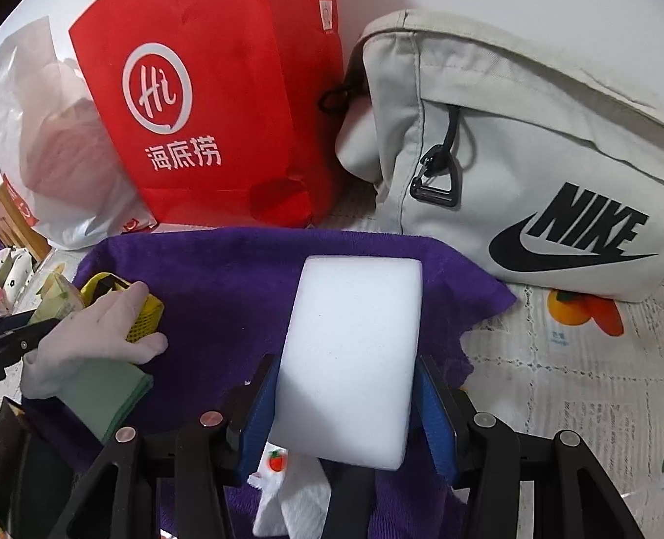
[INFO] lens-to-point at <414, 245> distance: 19.2 cm
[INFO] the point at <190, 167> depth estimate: 23.5 cm
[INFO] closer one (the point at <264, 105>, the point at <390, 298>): the point at <390, 298>
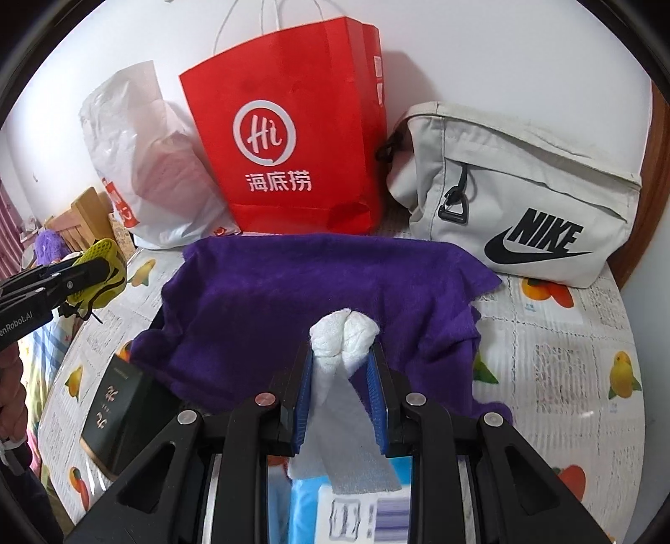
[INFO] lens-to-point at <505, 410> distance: 15.7 cm
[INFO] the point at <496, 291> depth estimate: 26.0 cm
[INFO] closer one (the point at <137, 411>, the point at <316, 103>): the point at <137, 411>
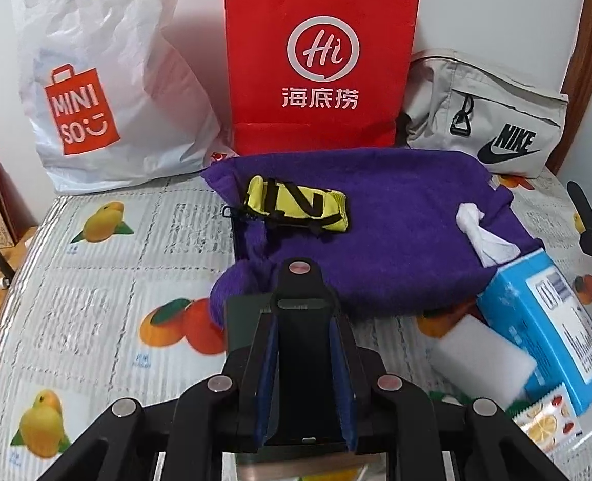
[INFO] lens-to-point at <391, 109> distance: 38.2 cm
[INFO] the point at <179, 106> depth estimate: 31.4 cm
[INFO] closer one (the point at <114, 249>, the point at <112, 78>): the point at <112, 78>
